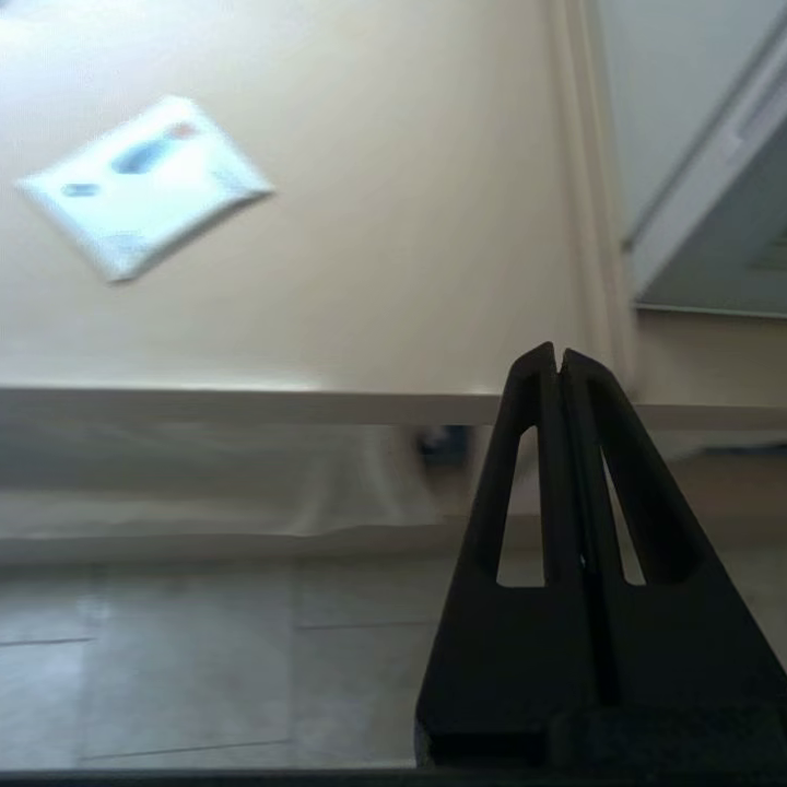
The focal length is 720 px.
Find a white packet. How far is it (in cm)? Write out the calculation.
Pixel: (159, 176)
Edges: (70, 233), (225, 135)
Size in the image = sqrt((225 - 70)^2 + (233 - 135)^2) = 183 px
Real size: about 12.5 cm
Distance = focal length * real size / size in the image = 720 * 12.5 / 183 = 49.2 cm
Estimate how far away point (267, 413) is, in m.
0.49
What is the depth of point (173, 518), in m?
0.89
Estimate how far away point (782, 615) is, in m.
1.47
